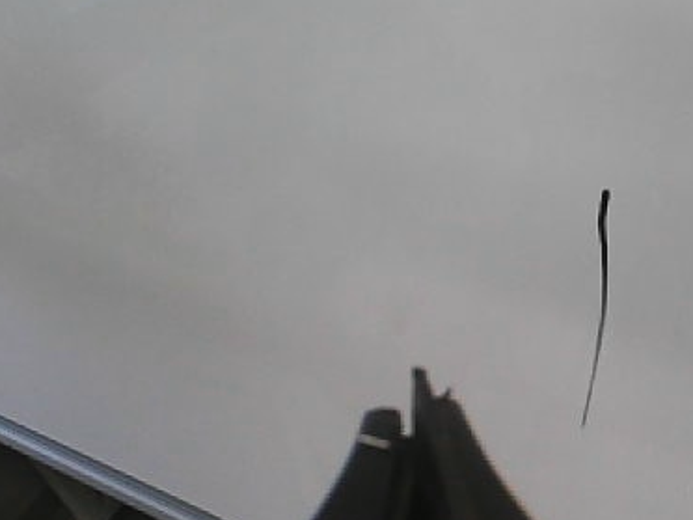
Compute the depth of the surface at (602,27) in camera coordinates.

approximately 331 millimetres

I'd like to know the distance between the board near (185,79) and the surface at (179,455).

approximately 201 millimetres

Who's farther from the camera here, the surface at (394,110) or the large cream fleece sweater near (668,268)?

I can't tell, because I don't see any large cream fleece sweater.

